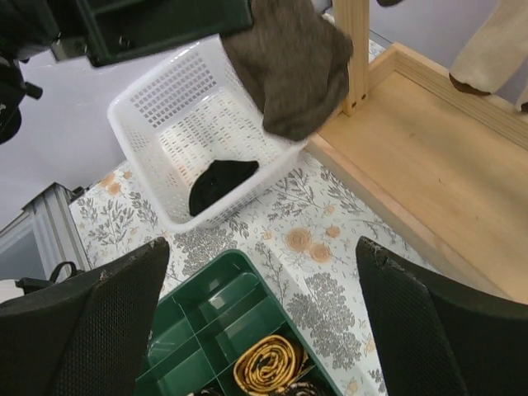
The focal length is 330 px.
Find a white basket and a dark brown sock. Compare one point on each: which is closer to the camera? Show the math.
White basket: pixel (187, 115), depth ≈ 68.8 cm
Dark brown sock: pixel (289, 61), depth ≈ 14.7 cm
Comparison: 14.7 < 68.8
Closer to the camera: dark brown sock
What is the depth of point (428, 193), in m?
0.482
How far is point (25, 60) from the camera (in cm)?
24.1
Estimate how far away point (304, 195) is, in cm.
54.4
